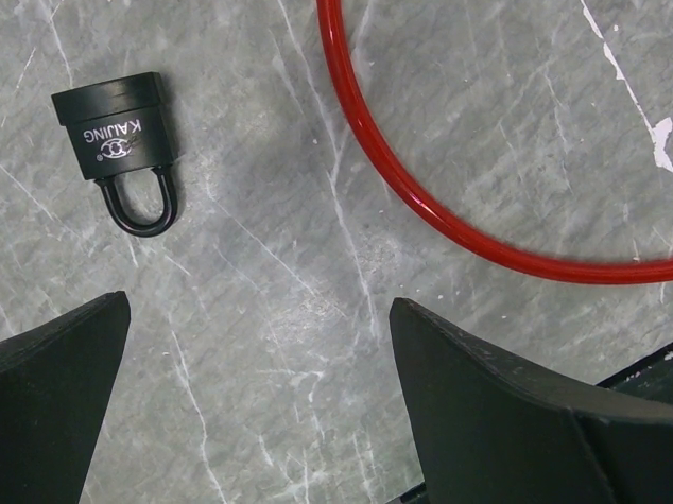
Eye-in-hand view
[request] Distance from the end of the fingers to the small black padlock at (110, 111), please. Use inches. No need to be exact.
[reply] About 6 inches.
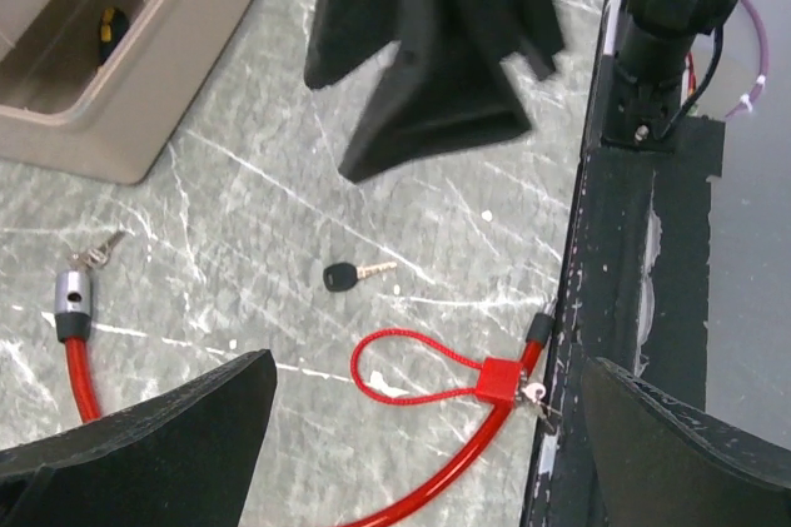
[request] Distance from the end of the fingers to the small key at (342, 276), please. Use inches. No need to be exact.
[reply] About 13 inches.
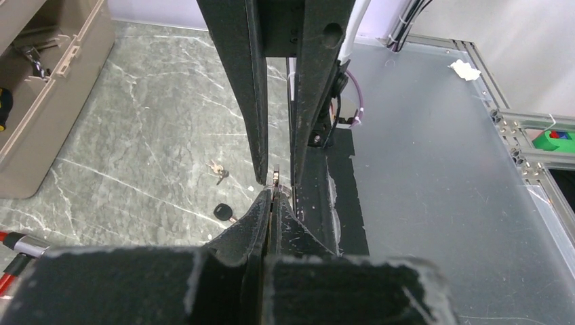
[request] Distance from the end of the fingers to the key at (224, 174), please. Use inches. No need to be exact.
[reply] About 15 inches.
